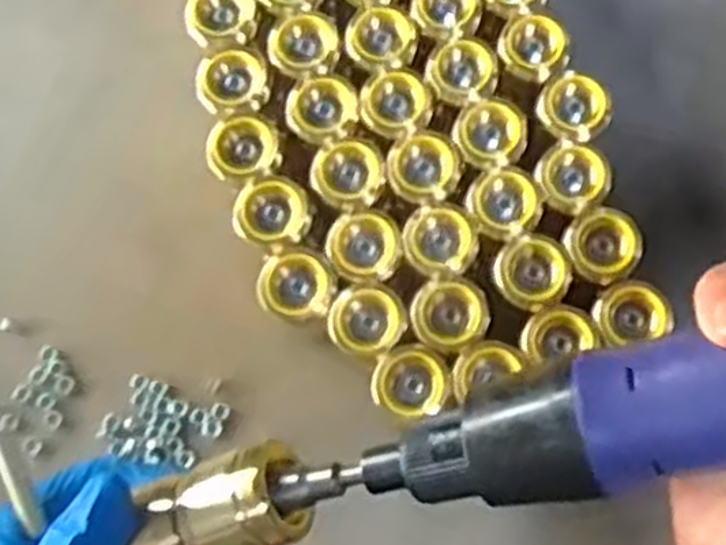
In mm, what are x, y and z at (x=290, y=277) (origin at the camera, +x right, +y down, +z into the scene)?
(-28, 1, 428)

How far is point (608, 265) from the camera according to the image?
41.2 cm

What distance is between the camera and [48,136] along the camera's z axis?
0.517 meters

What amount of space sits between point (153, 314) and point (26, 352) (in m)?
0.061

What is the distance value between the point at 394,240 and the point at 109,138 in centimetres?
17.5

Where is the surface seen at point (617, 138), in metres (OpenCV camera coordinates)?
(0.125, -0.065, 0.467)

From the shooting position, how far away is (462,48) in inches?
17.15

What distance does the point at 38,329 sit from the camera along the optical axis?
0.494 m

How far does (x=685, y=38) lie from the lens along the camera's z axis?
0.483 metres

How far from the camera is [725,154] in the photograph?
1.525 feet

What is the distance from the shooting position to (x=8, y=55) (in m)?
0.523

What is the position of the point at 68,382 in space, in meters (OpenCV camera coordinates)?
(-0.131, 0.048, 0.483)

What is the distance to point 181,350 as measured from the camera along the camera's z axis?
477 millimetres

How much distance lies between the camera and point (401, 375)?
413 mm
